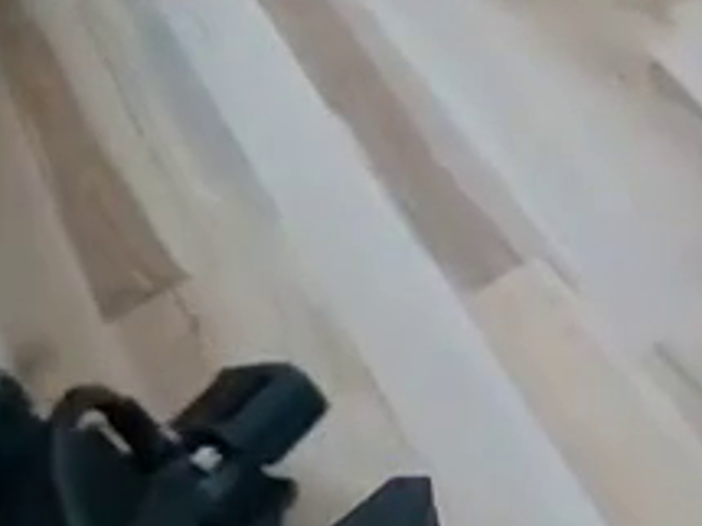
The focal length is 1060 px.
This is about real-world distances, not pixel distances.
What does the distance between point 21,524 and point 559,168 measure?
259 millimetres

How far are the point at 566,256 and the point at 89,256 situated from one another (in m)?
0.216

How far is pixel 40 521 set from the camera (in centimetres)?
26.7

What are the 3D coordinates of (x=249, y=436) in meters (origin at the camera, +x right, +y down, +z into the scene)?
(-0.029, 0.052, 0.323)

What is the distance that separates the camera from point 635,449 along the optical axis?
0.360 meters

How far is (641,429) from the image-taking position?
36.3 cm

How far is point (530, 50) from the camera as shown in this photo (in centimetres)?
48.3

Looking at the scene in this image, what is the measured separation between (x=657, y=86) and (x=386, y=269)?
0.140 meters

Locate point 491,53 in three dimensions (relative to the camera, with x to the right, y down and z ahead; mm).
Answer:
(66, -95, 490)

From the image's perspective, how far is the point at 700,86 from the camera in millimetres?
438

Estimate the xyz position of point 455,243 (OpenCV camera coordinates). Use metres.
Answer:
(0.044, -0.008, 0.437)

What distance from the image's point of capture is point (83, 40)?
59.0cm

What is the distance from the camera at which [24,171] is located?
54.6 cm

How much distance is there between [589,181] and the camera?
431 mm

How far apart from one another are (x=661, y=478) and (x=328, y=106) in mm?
241

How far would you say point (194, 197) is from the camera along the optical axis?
0.500 meters

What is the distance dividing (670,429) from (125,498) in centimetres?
18.6

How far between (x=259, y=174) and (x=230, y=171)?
1.5cm
